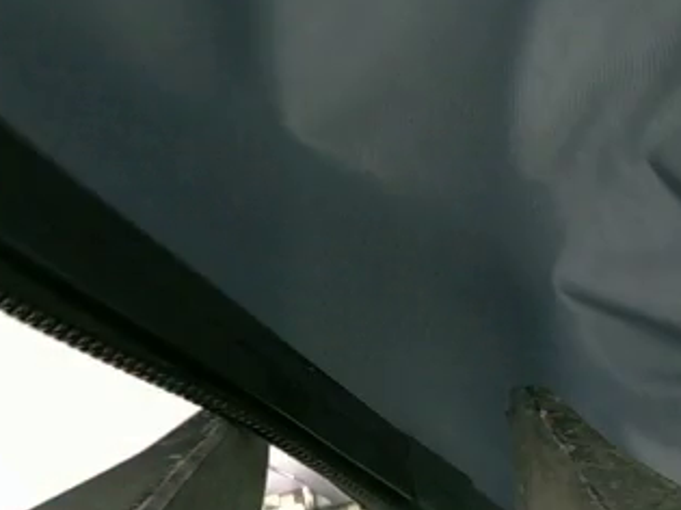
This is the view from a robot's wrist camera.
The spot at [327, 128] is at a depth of 21 cm.
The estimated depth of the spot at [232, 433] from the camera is 13 cm.
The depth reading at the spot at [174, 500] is 10 cm.
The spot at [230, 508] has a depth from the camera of 12 cm.
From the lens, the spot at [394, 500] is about 15 cm away.
